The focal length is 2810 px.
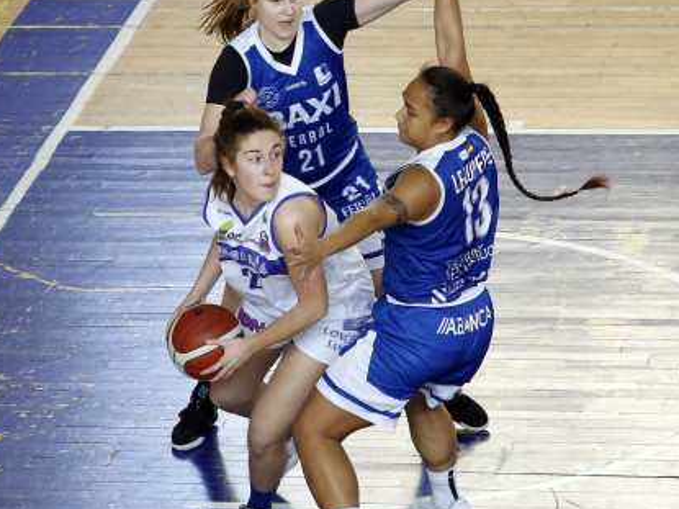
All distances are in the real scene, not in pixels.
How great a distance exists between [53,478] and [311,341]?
197 cm

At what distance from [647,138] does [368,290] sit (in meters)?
6.60

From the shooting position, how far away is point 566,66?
18.6 metres

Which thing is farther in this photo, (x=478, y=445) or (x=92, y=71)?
(x=92, y=71)

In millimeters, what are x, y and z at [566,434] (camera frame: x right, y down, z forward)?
(950, 752, 11729)

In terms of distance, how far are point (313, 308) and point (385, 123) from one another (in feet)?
25.9

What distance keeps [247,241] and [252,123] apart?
453mm

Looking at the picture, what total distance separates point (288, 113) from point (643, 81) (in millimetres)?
7208

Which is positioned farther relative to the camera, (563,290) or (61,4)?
(61,4)

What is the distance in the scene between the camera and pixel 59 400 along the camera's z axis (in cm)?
1258

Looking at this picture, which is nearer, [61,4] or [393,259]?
[393,259]

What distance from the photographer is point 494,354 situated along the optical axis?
12.9 meters

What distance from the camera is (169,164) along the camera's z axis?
16.7 m

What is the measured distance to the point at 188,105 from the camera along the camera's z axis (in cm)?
1812

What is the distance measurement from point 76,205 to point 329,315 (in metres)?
6.06

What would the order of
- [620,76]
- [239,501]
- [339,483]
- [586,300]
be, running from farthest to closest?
[620,76]
[586,300]
[239,501]
[339,483]

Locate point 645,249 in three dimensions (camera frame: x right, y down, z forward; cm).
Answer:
(157, -2, 1439)

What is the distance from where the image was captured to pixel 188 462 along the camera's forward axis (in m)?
11.7

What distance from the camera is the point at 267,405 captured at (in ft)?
32.7

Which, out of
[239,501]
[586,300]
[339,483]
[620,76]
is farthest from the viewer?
[620,76]

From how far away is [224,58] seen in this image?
11.1 meters

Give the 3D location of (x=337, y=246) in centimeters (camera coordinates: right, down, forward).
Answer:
(-1, -3, 904)

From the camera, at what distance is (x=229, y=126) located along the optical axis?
9.77 metres
